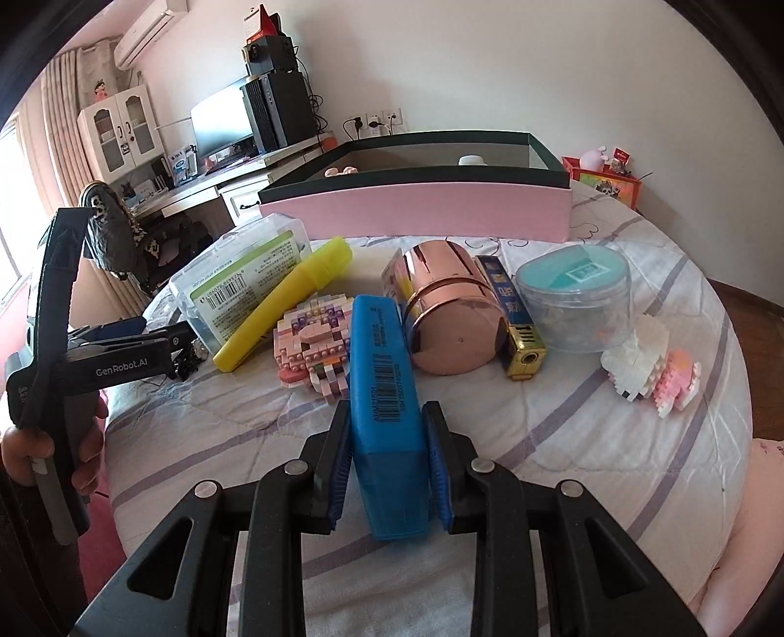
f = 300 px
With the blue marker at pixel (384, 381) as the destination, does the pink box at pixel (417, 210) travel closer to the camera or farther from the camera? closer
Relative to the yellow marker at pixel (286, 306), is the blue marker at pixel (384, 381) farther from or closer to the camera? closer
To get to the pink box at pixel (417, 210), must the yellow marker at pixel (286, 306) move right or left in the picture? right
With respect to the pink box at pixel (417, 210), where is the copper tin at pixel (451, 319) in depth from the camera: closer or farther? closer
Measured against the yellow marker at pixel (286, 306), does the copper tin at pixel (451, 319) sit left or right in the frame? right
